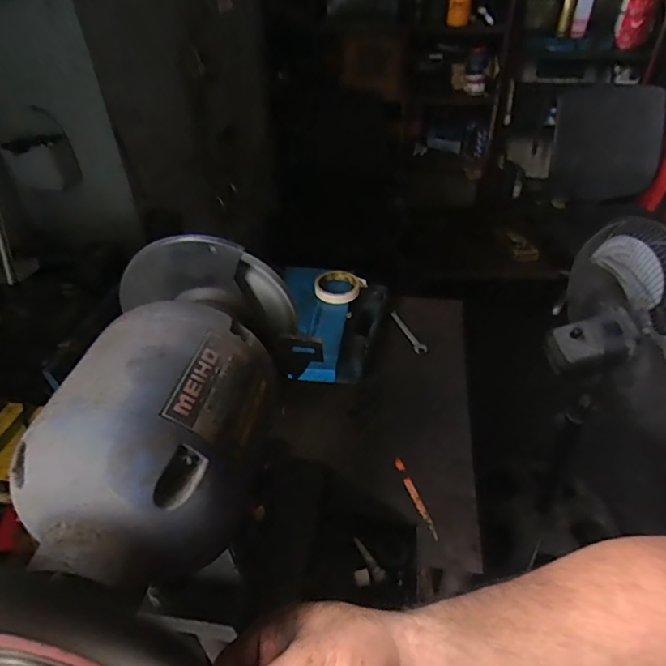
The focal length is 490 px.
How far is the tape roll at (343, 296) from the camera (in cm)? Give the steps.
Edges: (313, 287), (366, 287)
Physical size across the view ≈ 10.9 cm
Size in pixels = 366 - 313 = 53 px
Distance from the camera = focal length · physical size / size in pixels = 490 · 10.9 / 53 = 100.8 cm
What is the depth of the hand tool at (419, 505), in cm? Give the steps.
Edges: (395, 459), (438, 540)
Physical size across the view ≈ 13.9 cm
Size in pixels = √((438 - 395)² + (540 - 459)²) = 92 px
Distance from the camera = focal length · physical size / size in pixels = 490 · 13.9 / 92 = 74.0 cm
